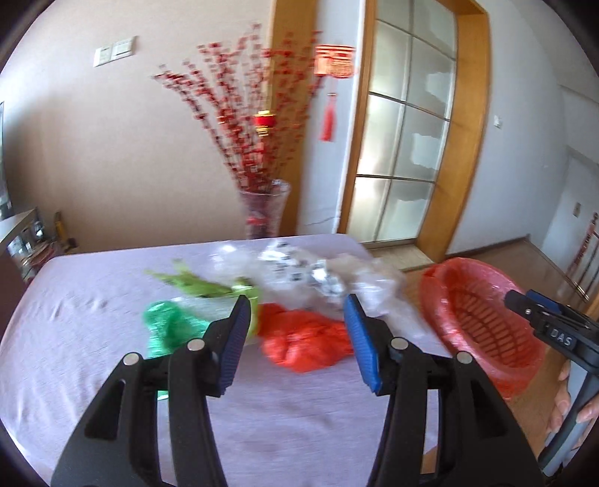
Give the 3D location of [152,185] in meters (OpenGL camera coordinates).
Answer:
(-0.562, 0.230, -0.745)

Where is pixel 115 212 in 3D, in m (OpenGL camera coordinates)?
(-0.765, 0.137, -0.738)

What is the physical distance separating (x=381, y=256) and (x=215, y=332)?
1.626m

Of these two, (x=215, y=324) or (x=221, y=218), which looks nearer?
(x=215, y=324)

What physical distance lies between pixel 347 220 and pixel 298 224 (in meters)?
0.239

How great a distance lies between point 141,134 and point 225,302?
77.5 cm

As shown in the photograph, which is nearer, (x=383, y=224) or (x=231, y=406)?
(x=231, y=406)

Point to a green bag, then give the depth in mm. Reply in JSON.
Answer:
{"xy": [169, 326], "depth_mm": 205}

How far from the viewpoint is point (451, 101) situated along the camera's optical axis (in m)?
1.115

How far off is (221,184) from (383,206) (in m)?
1.085

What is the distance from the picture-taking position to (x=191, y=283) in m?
0.226

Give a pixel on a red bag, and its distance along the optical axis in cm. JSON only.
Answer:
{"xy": [305, 339], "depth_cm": 19.6}

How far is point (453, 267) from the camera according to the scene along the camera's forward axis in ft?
1.189

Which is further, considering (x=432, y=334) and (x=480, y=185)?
(x=480, y=185)

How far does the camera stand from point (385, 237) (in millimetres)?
1651

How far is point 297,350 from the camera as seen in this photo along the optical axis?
0.632ft

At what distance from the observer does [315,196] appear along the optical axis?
966 millimetres

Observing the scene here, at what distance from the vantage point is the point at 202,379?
0.062 m

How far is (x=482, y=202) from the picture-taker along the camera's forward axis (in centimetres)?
135.7

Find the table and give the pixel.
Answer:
[94, 337]
